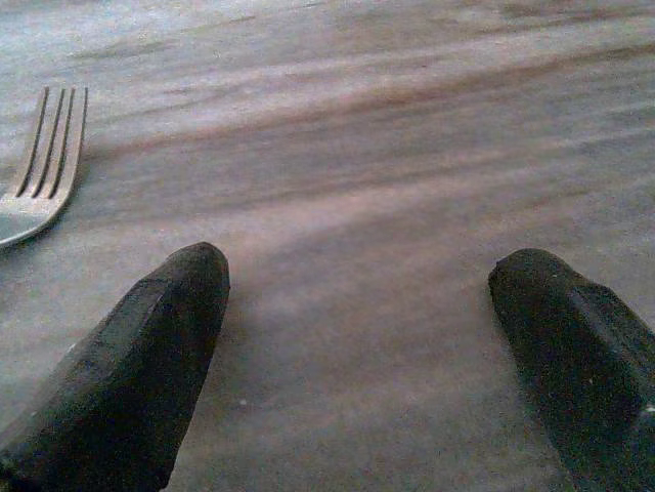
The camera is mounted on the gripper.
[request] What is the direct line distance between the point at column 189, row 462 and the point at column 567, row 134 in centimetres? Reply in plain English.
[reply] About 13.3 cm.
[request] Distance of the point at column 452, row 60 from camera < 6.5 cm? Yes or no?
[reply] No
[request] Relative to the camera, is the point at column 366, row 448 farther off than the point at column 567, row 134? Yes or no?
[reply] No
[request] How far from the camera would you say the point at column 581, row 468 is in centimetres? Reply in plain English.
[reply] That's 6.7 cm.
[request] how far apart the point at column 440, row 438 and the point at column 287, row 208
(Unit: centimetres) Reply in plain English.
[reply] That's roughly 6.8 cm.
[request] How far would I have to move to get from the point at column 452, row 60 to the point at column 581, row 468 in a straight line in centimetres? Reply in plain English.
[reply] Straight line: 13.5 cm.
